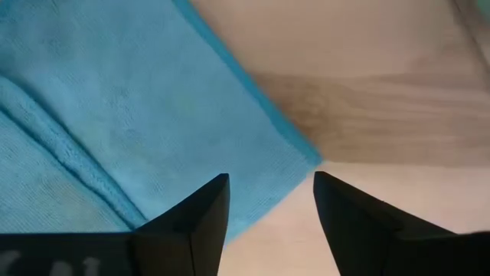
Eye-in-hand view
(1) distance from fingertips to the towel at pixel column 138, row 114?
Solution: roughly 97 millimeters
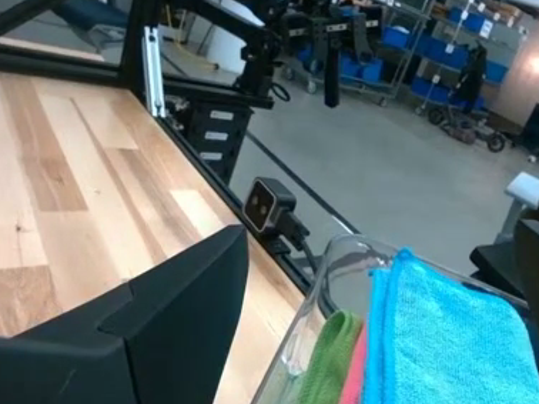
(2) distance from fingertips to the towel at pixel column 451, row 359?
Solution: roughly 156 millimeters
